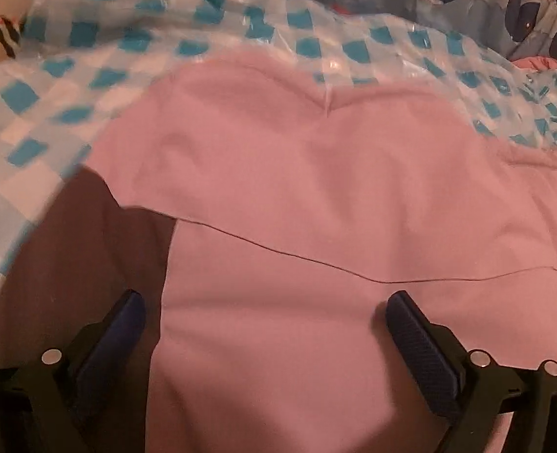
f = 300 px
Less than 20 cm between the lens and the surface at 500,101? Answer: no
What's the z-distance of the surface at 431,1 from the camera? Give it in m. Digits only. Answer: 0.660
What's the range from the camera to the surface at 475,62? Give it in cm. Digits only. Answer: 56.4
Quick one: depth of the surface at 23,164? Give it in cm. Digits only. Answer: 23.7
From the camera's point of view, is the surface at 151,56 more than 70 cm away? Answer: no
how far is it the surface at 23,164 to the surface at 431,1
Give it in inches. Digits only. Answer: 42.7
